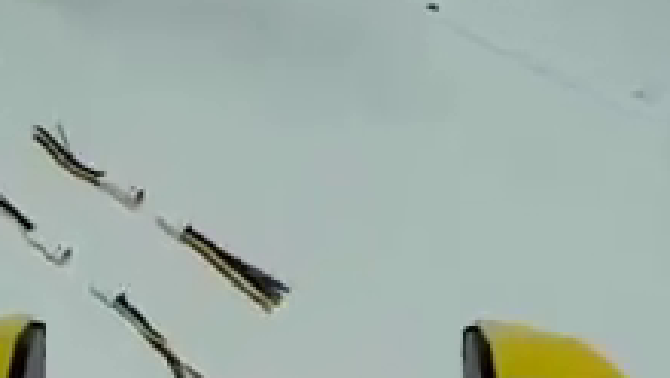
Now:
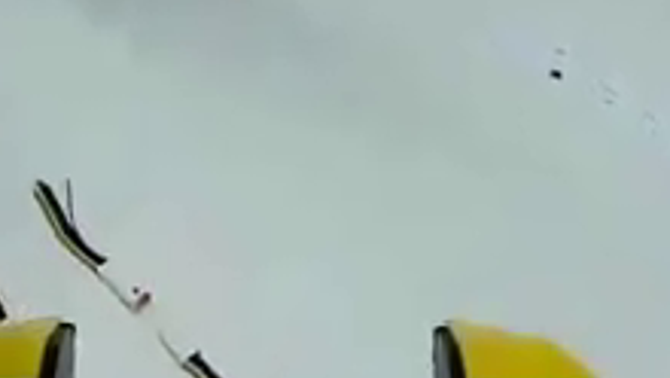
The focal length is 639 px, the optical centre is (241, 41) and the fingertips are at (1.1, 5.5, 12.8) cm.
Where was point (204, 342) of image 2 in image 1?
[193, 221]
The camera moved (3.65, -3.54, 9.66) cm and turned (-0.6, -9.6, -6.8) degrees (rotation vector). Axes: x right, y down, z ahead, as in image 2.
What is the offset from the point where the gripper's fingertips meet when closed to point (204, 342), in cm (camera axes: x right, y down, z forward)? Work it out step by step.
In image 1: (193, 221)
Lens distortion: too large to triangulate
Depth by eye ≈ 26.0 cm
Right of the camera ≈ -1.6 cm
Down from the camera ≈ 13.3 cm
From the fingertips = (right, down, depth) - fingertips = (-1.6, 13.3, 26.0) - (1.1, 5.5, 12.8) = (-2.7, 7.8, 13.2) cm
Between the fingers? no
